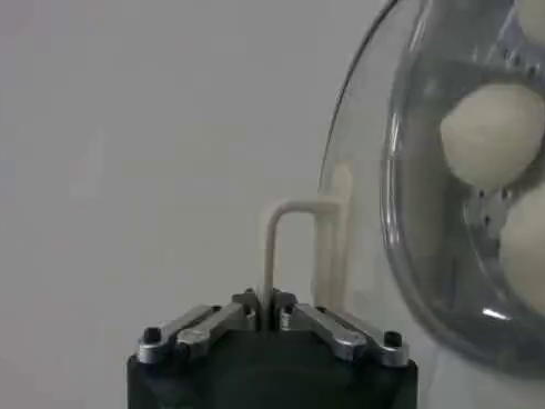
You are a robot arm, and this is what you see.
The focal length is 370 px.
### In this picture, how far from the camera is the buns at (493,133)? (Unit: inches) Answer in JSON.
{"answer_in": 10.2}

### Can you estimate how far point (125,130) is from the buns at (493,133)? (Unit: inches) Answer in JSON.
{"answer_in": 17.2}

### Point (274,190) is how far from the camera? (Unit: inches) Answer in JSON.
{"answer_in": 20.9}

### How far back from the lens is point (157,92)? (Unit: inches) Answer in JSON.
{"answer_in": 19.6}

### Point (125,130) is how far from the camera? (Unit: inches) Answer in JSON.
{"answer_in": 19.8}

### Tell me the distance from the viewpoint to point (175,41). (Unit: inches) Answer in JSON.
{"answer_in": 19.2}

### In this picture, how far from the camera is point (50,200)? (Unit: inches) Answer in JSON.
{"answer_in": 20.3}

